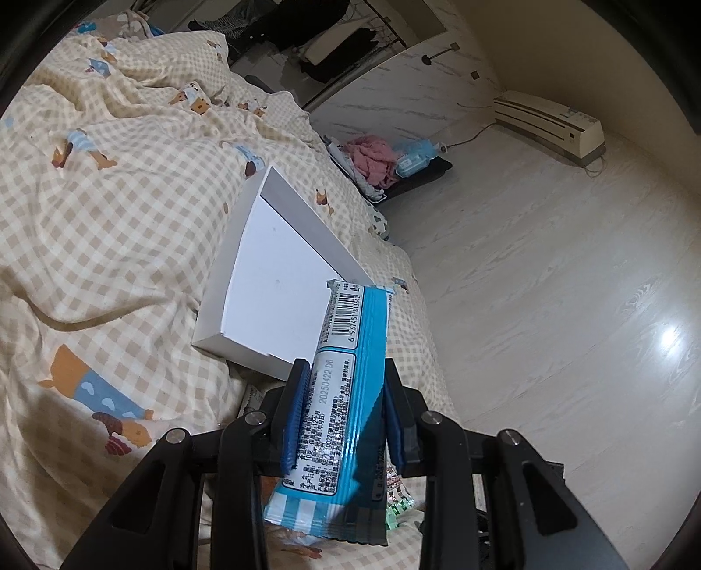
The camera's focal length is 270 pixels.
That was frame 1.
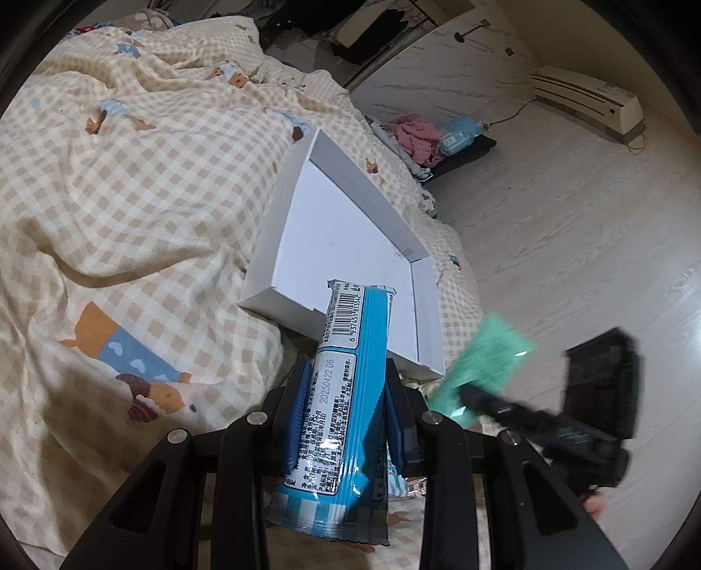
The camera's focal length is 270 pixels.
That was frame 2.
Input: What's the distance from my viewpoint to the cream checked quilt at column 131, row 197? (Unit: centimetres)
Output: 11.5 cm.
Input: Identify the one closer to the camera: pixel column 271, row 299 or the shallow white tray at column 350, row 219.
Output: Pixel column 271, row 299.
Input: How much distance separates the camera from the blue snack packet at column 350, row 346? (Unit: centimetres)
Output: 11.5 cm.
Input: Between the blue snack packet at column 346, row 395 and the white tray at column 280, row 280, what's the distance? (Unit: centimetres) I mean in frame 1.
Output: 20.1 cm.
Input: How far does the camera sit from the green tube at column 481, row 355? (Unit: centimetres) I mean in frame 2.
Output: 20.3 cm.
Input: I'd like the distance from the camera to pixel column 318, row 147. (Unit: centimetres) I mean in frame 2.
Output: 25.4 cm.
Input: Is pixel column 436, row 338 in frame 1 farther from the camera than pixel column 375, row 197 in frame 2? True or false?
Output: True.
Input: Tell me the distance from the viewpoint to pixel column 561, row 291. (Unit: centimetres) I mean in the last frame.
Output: 64.9 cm.
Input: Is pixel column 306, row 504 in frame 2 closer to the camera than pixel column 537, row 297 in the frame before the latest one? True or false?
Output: True.
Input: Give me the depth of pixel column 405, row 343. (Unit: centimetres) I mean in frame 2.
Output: 33.3 cm.
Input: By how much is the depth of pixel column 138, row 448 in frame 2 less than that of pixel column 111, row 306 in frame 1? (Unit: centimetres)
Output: 3.5 cm.
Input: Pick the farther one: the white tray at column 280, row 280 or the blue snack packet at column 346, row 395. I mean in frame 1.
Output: The white tray.
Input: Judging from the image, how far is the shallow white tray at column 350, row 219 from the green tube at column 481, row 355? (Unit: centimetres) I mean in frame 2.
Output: 20.5 cm.
